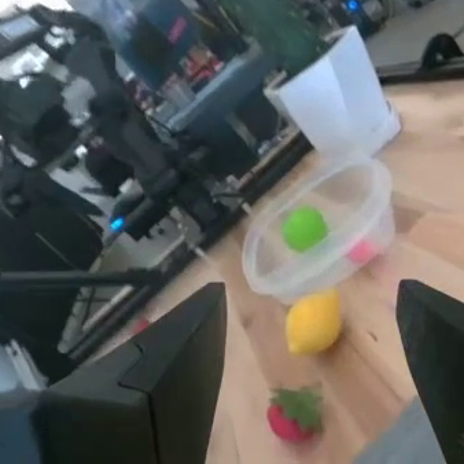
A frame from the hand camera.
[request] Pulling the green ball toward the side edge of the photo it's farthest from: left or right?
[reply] left
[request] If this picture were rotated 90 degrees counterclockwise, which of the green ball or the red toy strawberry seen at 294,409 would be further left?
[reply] the green ball
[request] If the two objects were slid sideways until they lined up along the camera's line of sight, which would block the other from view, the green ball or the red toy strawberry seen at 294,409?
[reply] the red toy strawberry
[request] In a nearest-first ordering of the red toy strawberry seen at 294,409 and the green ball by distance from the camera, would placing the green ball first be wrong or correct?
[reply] wrong
